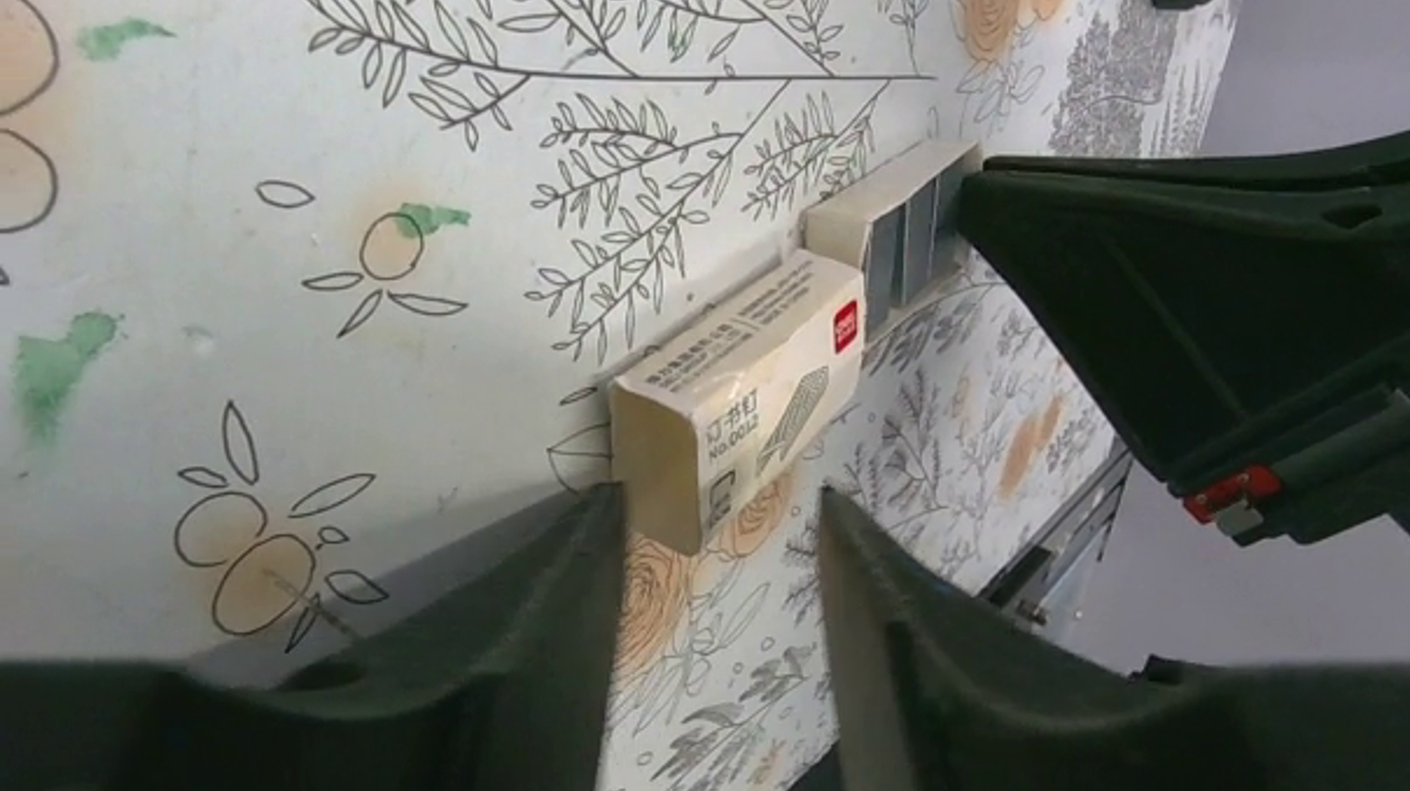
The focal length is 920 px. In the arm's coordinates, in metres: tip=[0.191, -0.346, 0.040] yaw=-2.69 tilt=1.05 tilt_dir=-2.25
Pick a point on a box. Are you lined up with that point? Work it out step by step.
Box: pixel (717, 414)
Spot straight below the gripper: (712, 508)
Offset right in the image ≈ 0.001 m
Offset up in the image ≈ 0.017 m
Image right, in the arm's axes = (cos(yaw), sin(yaw)) = (cos(-2.69), sin(-2.69)) = (-0.900, -0.436)
Image up, in the arm's axes = (-sin(yaw), cos(yaw)) = (0.436, -0.900)
Move = offset right × image right + offset up × image up = 0.001 × (-0.900, -0.436) + 0.017 × (0.436, -0.900) = (0.007, -0.016) m
Target = tip + move = (0.191, -0.346) + (0.007, -0.016) = (0.198, -0.362) m
Length of the move = √(0.007² + (-0.016)²) = 0.017 m
Lined up (within 0.02 m)? 0.017 < 0.02, so yes
